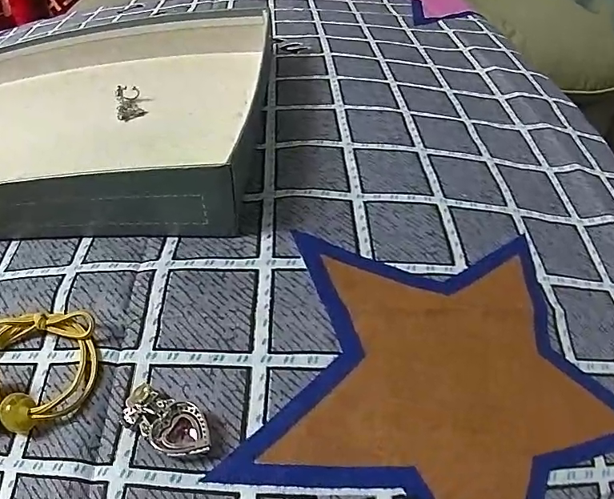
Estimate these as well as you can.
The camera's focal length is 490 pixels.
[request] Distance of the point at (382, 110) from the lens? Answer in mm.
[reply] 286 mm
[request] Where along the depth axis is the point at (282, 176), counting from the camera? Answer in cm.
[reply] 23.2 cm
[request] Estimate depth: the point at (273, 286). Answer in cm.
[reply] 18.2 cm
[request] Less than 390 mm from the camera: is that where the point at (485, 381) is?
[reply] yes
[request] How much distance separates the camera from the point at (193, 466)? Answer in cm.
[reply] 13.1 cm
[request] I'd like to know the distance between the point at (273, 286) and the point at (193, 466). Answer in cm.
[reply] 7.4 cm
